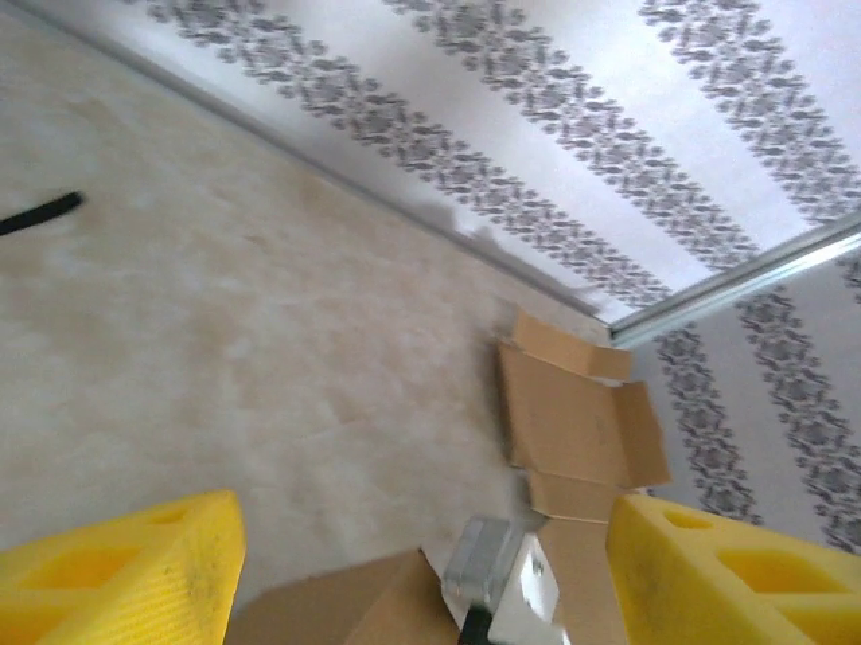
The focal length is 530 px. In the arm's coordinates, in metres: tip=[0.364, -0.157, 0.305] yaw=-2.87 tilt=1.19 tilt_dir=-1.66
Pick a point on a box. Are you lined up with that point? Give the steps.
Box: pixel (366, 591)
Spot straight below the gripper: (49, 623)
Offset right in the image ≈ 0.107 m
Offset up in the image ≈ 0.014 m
Image right, in the arm's axes = (cos(yaw), sin(yaw)) = (cos(-2.87), sin(-2.87)) = (-0.963, -0.268)
Image up, in the arm's axes = (-sin(yaw), cos(yaw)) = (0.268, -0.963)
Move = offset right × image right + offset up × image up = 0.107 × (-0.963, -0.268) + 0.014 × (0.268, -0.963) = (-0.099, -0.042) m
Goal = tip + move = (0.364, -0.157) + (-0.099, -0.042) = (0.265, -0.199) m
Distance to move = √((-0.099)² + (-0.042)²) = 0.108 m
Lined up (within 0.02 m)? 0.108 ≥ 0.02, so no
